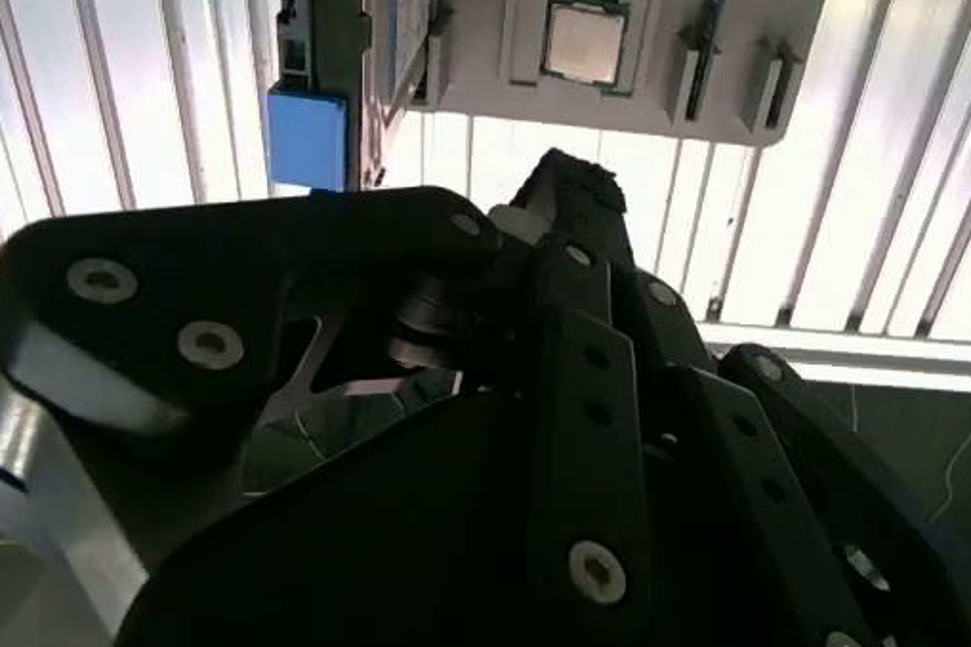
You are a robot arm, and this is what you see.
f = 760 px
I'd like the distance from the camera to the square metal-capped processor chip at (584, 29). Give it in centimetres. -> 32.8 cm.
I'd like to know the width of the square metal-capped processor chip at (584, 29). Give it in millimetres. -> 32 mm.
